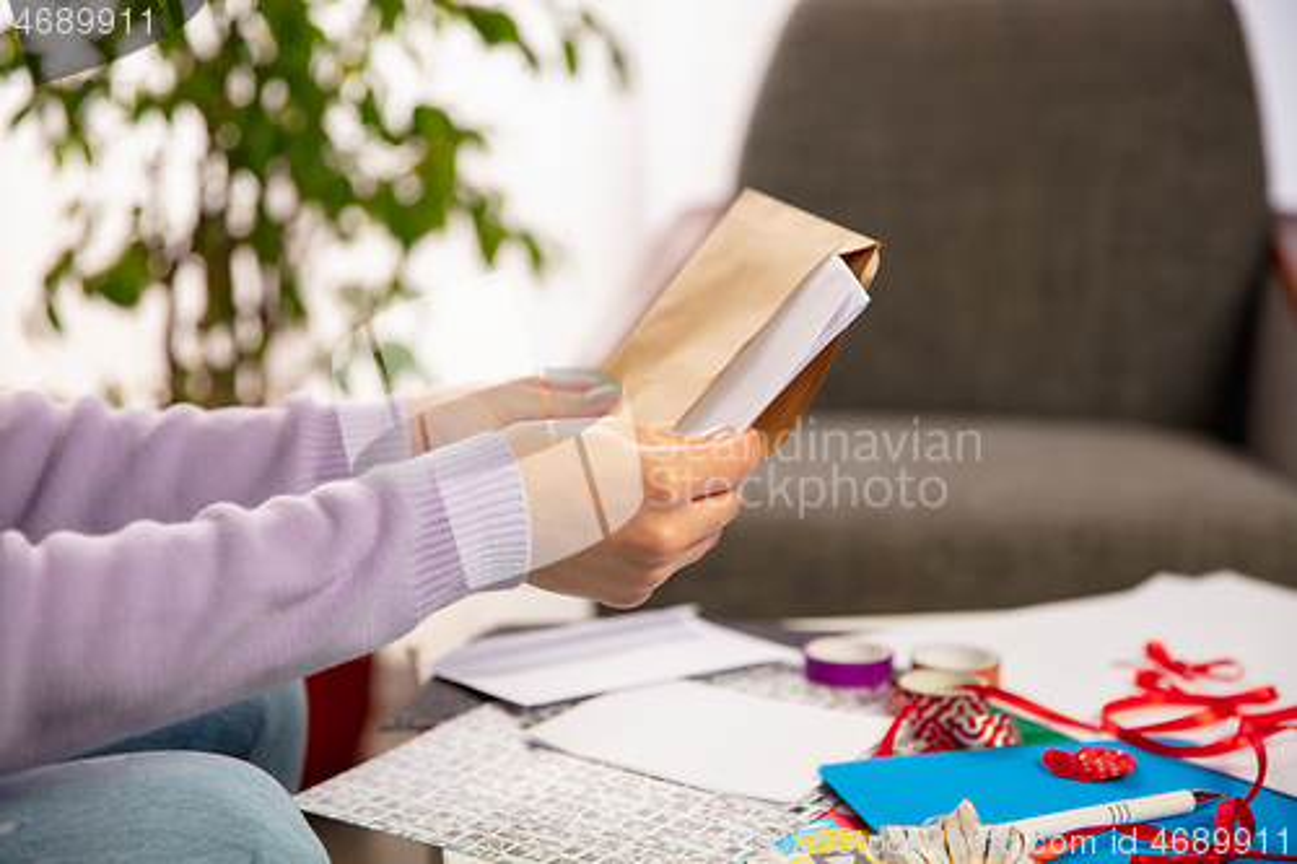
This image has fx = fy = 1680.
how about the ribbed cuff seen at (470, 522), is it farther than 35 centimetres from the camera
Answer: Yep
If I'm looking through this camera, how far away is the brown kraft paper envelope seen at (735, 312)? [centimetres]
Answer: 92.2 centimetres
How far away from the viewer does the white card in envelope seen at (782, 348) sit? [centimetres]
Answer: 88.5 centimetres
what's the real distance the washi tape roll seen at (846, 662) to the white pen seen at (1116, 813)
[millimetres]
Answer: 224 millimetres
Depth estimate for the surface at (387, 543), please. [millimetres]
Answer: 791 millimetres
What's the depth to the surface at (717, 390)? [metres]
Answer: 0.909 metres
